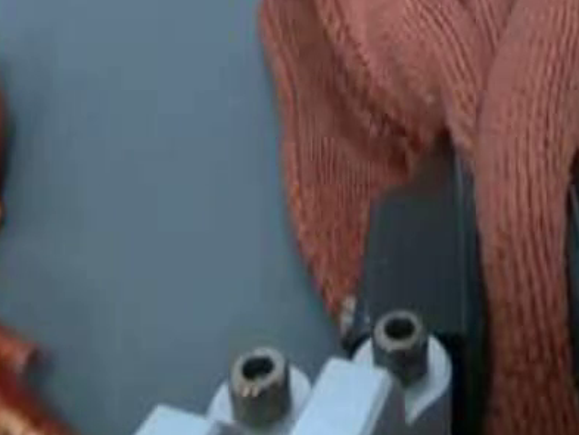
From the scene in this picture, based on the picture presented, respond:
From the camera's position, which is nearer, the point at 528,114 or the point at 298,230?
the point at 528,114

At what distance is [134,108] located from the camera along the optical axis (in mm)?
221

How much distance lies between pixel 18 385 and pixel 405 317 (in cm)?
9.8

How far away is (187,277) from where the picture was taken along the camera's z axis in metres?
0.188

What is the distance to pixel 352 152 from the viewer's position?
169 millimetres

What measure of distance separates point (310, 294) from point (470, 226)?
76mm

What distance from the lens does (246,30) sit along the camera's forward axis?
0.231 m

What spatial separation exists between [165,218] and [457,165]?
0.334 ft

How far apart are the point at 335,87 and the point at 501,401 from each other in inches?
3.52

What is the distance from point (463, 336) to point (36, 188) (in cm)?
15.0

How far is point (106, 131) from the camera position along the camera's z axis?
217 mm

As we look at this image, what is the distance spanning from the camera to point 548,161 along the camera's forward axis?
11.2 centimetres

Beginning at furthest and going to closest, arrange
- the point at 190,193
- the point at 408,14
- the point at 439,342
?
1. the point at 190,193
2. the point at 408,14
3. the point at 439,342

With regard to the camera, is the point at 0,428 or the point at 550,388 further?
the point at 0,428

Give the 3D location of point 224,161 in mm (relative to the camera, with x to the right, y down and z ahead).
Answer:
(-17, -12, 206)

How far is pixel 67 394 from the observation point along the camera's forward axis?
177 millimetres

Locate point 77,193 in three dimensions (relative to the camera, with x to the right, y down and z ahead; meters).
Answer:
(-0.055, -0.005, 0.207)

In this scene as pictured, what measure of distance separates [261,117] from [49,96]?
0.063 m

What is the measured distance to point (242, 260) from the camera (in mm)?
188

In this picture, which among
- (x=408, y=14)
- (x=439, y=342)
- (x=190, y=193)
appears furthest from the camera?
(x=190, y=193)

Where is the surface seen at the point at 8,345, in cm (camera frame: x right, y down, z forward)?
(-5.7, 2.0, 16.7)

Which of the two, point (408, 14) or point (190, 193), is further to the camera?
point (190, 193)

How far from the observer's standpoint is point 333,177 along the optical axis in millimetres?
173
